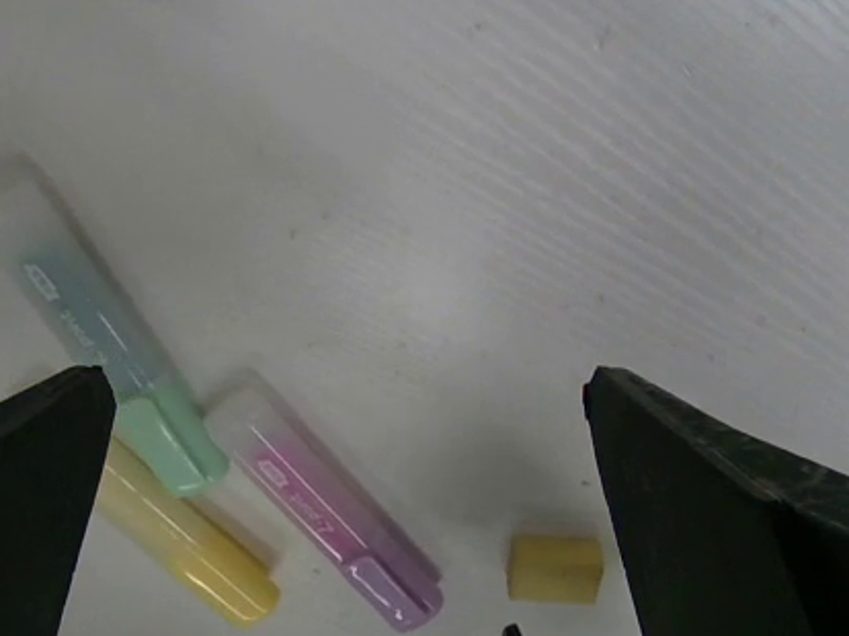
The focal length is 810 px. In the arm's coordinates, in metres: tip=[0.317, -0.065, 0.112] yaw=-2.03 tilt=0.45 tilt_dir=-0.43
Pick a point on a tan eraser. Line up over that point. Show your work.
Tan eraser: at (552, 571)
Where the gripper would land: (364, 208)
Gap right in the picture: about 0.066 m
Gap up in the picture: about -0.137 m
Picture right, in the arm's axes = (cos(yaw), sin(yaw)) = (cos(-2.03), sin(-2.03)) = (-0.443, -0.896)
Picture up, in the arm's axes = (-sin(yaw), cos(yaw)) = (0.896, -0.443)
Move = gap right * picture right + gap up * picture up = 0.066 * (-0.443, -0.896) + (-0.137) * (0.896, -0.443) = (-0.152, 0.002) m
Target = tip + move = (0.317, -0.065) + (-0.152, 0.002) = (0.165, -0.063) m
Distance to move = sqrt((-0.152)^2 + 0.002^2) = 0.152 m
Lined up already (within 0.02 m)? 0.152 >= 0.02, so no
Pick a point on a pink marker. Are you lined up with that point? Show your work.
Pink marker: at (366, 546)
Where the gripper would land: (364, 208)
Gap right in the picture: about -0.001 m
Gap up in the picture: about -0.121 m
Picture right, in the arm's axes = (cos(yaw), sin(yaw)) = (cos(-2.03), sin(-2.03)) = (-0.443, -0.896)
Picture up, in the arm's axes = (-sin(yaw), cos(yaw)) = (0.896, -0.443)
Move = gap right * picture right + gap up * picture up = -0.001 * (-0.443, -0.896) + (-0.121) * (0.896, -0.443) = (-0.108, 0.054) m
Target = tip + move = (0.317, -0.065) + (-0.108, 0.054) = (0.209, -0.011) m
Distance to move = sqrt((-0.108)^2 + 0.054^2) = 0.121 m
Lined up (within 0.02 m)? 0.121 >= 0.02, so no
